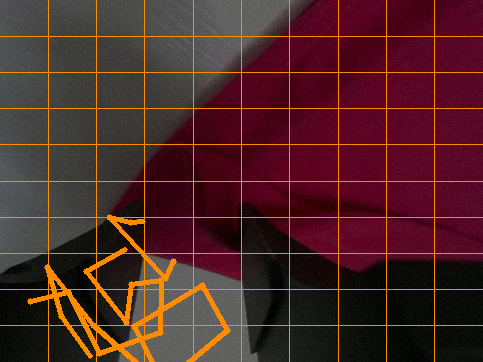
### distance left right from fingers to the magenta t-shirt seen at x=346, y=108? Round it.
right: 7 cm

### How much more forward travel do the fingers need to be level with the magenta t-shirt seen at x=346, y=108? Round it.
4 cm

